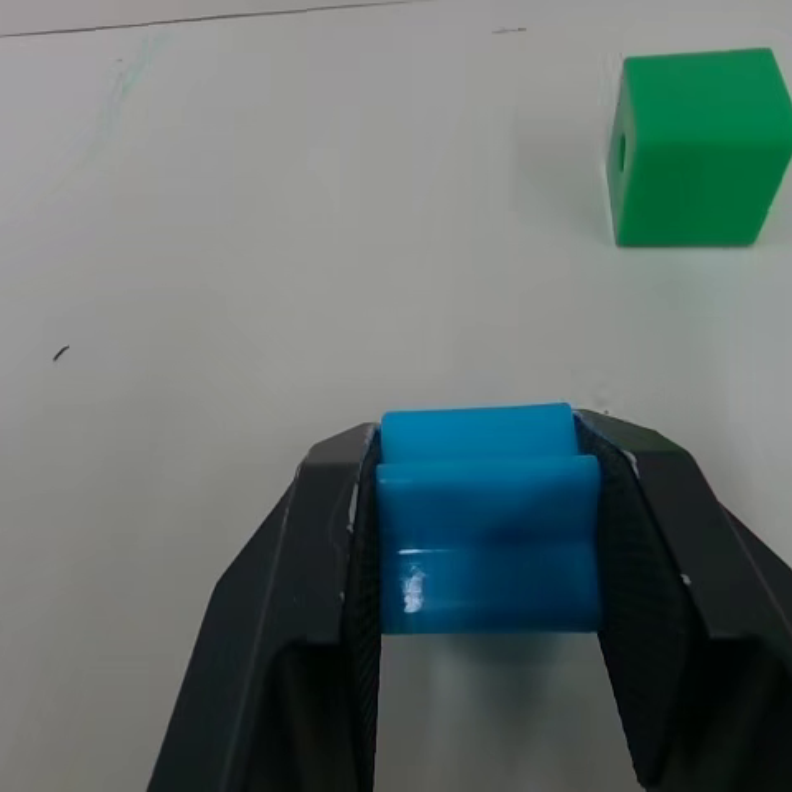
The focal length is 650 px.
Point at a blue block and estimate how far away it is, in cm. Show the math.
Position in the image: (490, 520)
Opposite edges: (490, 410), (490, 631)
Apparent size = 631 - 410 = 221 px
Physical size ≈ 2.8 cm
Distance = focal length · physical size / apparent size = 650 · 2.8 / 221 = 8.2 cm
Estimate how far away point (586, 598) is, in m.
0.078
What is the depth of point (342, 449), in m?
0.081
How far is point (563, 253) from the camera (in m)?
0.142
